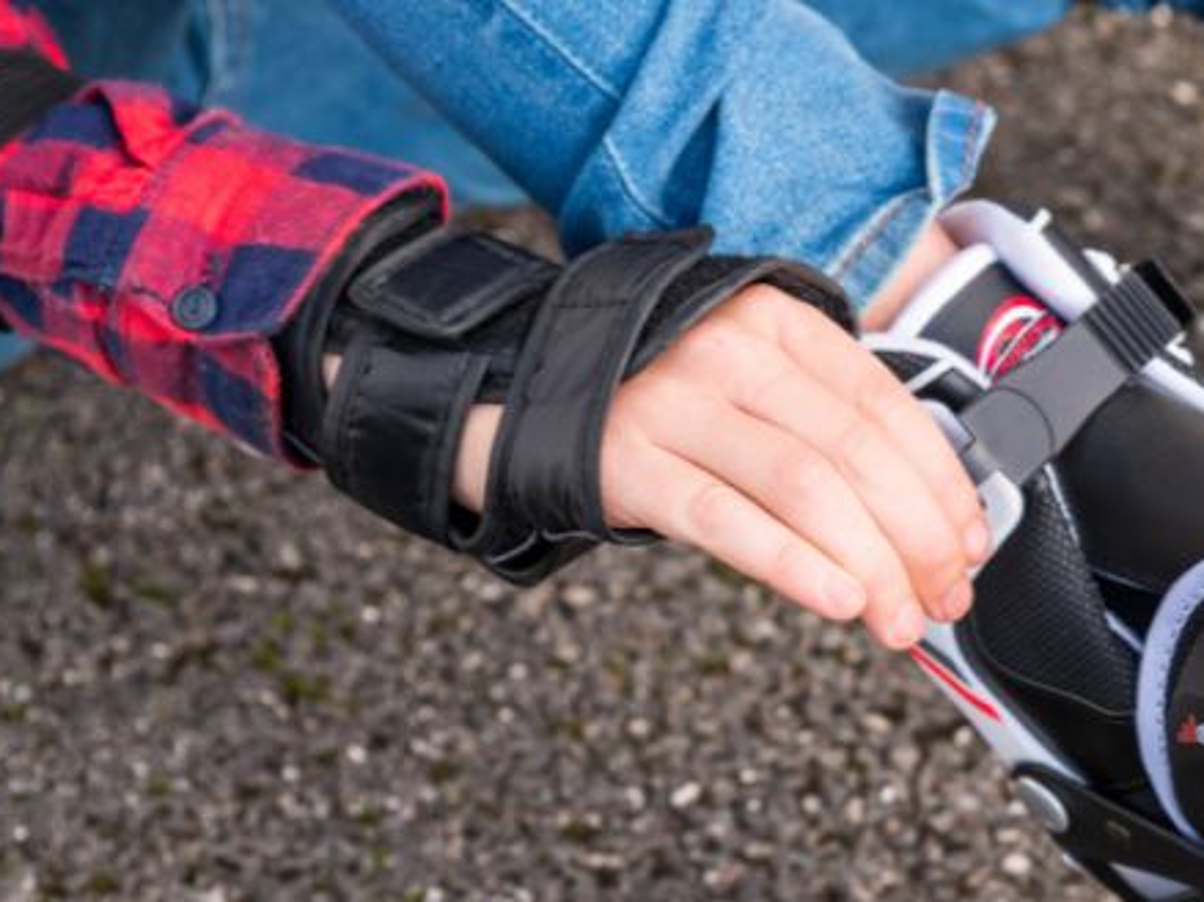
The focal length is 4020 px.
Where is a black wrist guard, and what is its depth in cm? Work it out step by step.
Pixel: (504, 356)
Opposite edges: (290, 433), (823, 276)
Size in the image = sqrt((823 - 290)^2 + (433 - 276)^2) = 556 px
True size: about 14.9 cm
Distance from the camera = focal length * true size / size in the image = 4020 * 14.9 / 556 = 107.7 cm
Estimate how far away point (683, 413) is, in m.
1.050
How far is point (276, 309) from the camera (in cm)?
109.0
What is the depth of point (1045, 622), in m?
1.116
